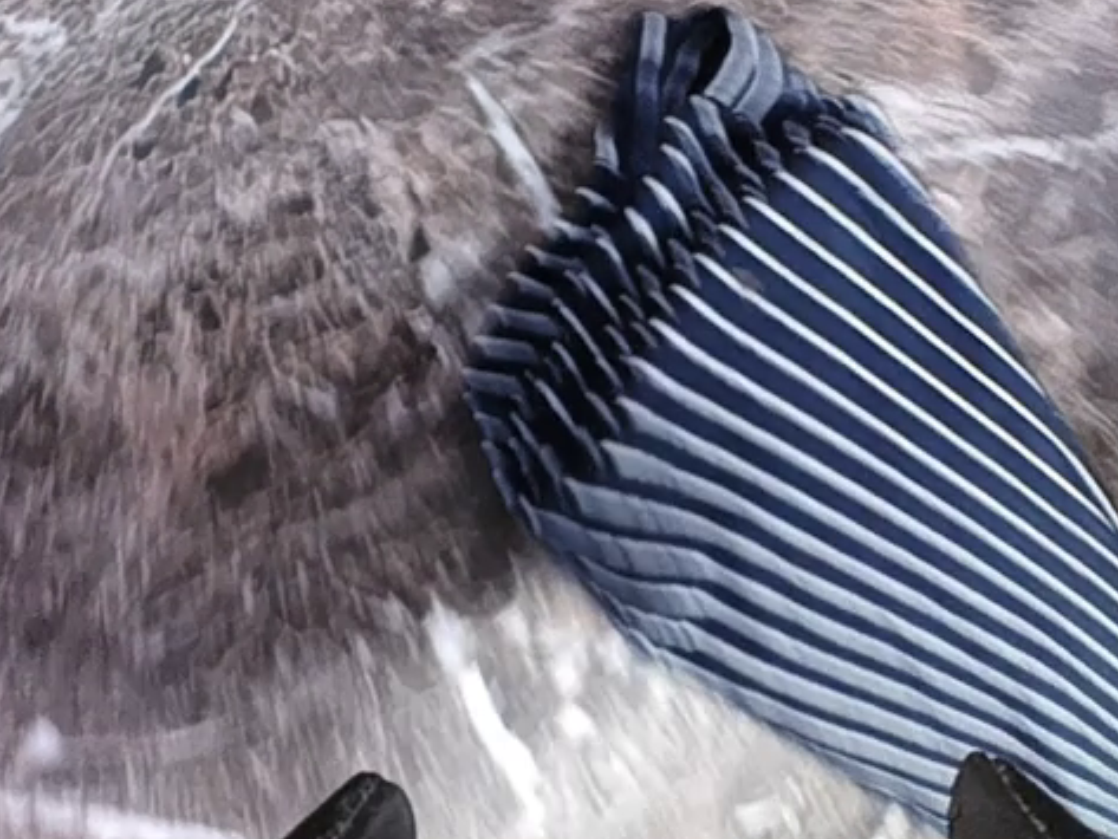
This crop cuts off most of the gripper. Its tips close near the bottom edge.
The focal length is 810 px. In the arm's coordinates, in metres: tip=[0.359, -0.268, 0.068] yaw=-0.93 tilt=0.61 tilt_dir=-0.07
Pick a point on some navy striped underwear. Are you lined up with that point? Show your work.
Navy striped underwear: pixel (757, 400)
Spot straight below the gripper: (563, 693)
Error right in the picture ~ 0.031 m
Error up in the picture ~ 0.053 m
Picture right, in the arm's axes = (cos(yaw), sin(yaw)) = (cos(-0.93), sin(-0.93)) = (0.598, -0.802)
Picture up, in the arm's axes = (-sin(yaw), cos(yaw)) = (0.802, 0.598)
Move = error right * picture right + error up * picture up = 0.031 * (0.598, -0.802) + 0.053 * (0.802, 0.598) = (0.061, 0.007) m
Target = tip + move = (0.359, -0.268) + (0.061, 0.007) = (0.420, -0.261) m
Length of the move = sqrt(0.061**2 + 0.007**2) = 0.061 m
Lined up (within 0.02 m)? 0.061 >= 0.02, so no
